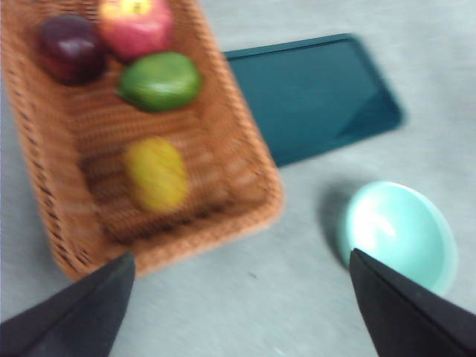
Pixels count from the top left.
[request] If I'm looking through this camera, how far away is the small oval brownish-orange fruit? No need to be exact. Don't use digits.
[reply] two hundred ninety-four millimetres
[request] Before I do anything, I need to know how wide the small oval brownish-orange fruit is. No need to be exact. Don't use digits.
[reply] fifty millimetres
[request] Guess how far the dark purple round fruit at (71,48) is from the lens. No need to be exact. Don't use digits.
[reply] three hundred six millimetres
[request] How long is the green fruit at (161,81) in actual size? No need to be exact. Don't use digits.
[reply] eighty-one millimetres
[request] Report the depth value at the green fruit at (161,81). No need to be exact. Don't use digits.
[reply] three hundred twenty-seven millimetres
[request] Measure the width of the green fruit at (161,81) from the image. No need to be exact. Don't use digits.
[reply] fifty-five millimetres
